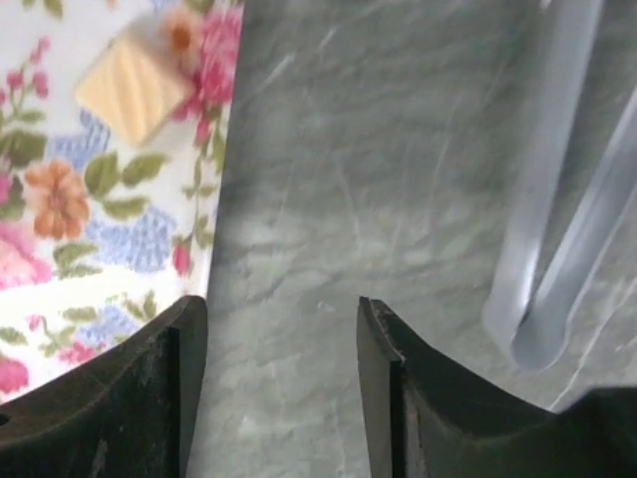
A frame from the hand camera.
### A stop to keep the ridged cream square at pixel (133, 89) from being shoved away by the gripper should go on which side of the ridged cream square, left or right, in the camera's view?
Left

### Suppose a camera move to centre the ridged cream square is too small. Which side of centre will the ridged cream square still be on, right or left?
Left

